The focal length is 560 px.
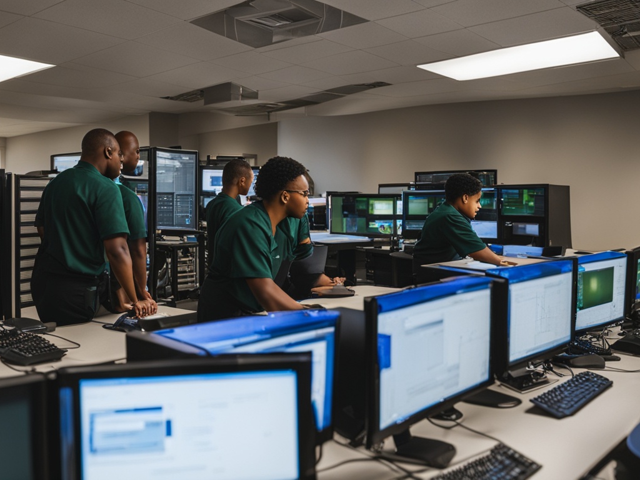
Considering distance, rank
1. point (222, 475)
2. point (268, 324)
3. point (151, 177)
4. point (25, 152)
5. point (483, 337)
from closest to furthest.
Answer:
point (222, 475) → point (268, 324) → point (483, 337) → point (151, 177) → point (25, 152)

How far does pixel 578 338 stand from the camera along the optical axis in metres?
2.56

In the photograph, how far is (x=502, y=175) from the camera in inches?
329

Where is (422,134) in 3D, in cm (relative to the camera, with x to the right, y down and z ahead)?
(161, -167, 898)

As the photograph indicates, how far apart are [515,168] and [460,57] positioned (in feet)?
9.63

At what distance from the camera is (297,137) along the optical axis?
408 inches

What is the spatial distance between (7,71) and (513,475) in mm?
7133

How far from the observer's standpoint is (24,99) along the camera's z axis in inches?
325

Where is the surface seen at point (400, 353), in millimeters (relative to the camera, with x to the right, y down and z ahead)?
(186, 262, 1317)

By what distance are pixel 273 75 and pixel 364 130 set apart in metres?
3.28

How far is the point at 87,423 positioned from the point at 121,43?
16.7 feet

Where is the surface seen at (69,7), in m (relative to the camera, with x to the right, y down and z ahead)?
(-1.93, -1.79, 4.27)

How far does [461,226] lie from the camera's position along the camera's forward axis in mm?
3508

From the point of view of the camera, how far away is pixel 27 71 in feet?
21.2

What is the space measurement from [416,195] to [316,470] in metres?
4.88

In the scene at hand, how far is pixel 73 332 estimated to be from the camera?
2.27 meters

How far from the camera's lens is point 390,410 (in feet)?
4.27

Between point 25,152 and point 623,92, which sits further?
point 25,152

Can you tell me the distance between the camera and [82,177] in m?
2.48

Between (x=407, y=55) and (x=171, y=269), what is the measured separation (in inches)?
125

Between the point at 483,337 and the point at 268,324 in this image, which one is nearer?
the point at 268,324

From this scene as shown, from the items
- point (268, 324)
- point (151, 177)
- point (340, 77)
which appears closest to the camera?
point (268, 324)

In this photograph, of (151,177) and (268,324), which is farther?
(151,177)
